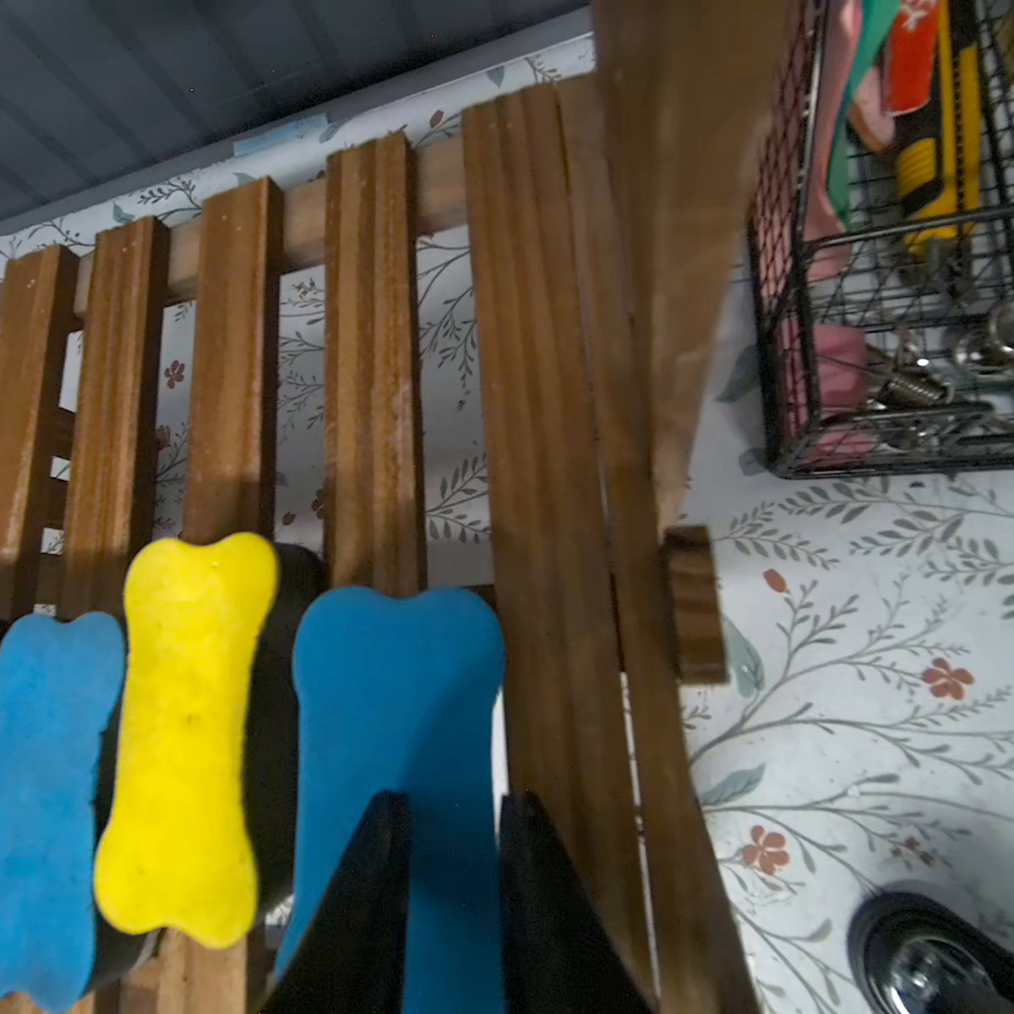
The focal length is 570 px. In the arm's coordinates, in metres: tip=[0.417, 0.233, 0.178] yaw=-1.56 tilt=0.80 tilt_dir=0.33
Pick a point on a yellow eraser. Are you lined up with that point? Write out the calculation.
Yellow eraser: pixel (173, 850)
Where the gripper would land if lowered vertically: (463, 821)
Error right in the picture ≈ -0.057 m
Error up in the picture ≈ -0.008 m
Picture right, in the arm's axes = (cos(yaw), sin(yaw)) = (cos(-1.56), sin(-1.56)) = (0.011, -1.000)
Picture up, in the arm's axes = (-sin(yaw), cos(yaw)) = (1.000, 0.011)
Move = error right * picture right + error up * picture up = -0.057 * (0.011, -1.000) + (-0.008) * (1.000, 0.011) = (-0.009, 0.057) m
Target = tip + move = (0.417, 0.233) + (-0.009, 0.057) = (0.408, 0.290) m
Length of the move = sqrt((-0.009)^2 + 0.057^2) = 0.058 m
Lined up (within 0.02 m)? 0.058 >= 0.02, so no
